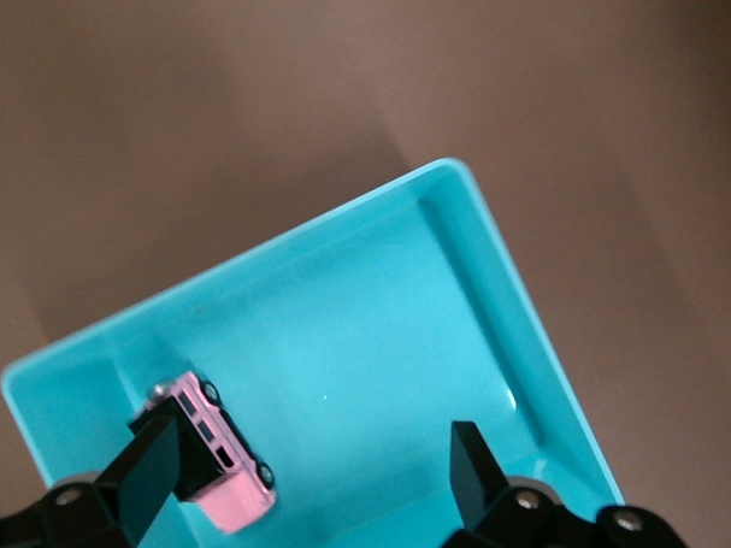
Please find the distance between the pink jeep toy at (223,476) and the gripper's fingertips.
A: 12.1 cm
B: 18.5 cm
C: 7.9 cm
D: 5.2 cm
Answer: B
